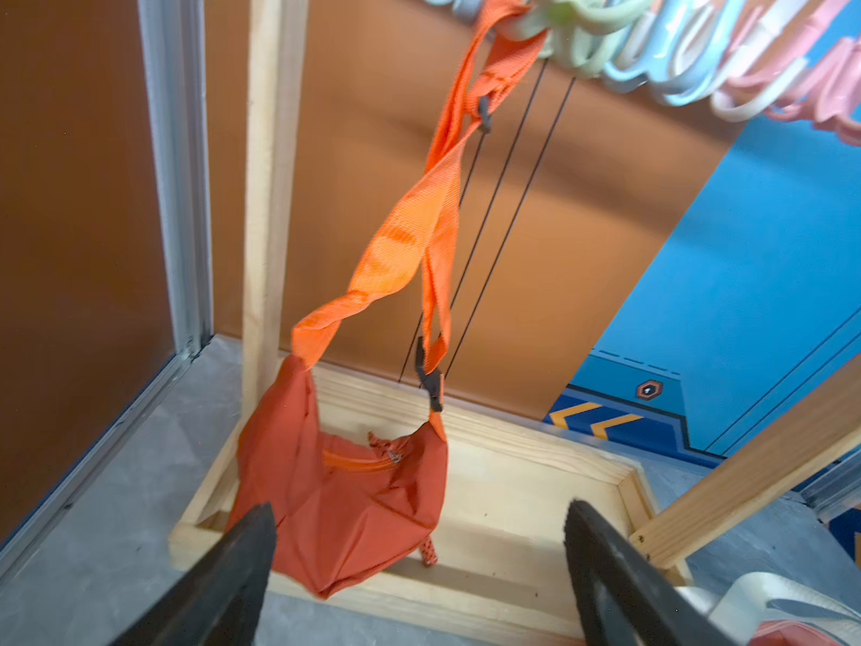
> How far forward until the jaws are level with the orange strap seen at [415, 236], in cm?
The orange strap seen at [415, 236]: 17 centimeters.
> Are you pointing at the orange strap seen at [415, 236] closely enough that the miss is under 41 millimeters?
yes
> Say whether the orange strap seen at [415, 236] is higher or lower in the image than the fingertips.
In the image, the orange strap seen at [415, 236] appears higher than the fingertips.
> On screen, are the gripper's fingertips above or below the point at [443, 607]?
The gripper's fingertips appear above the point at [443, 607] in the frame.
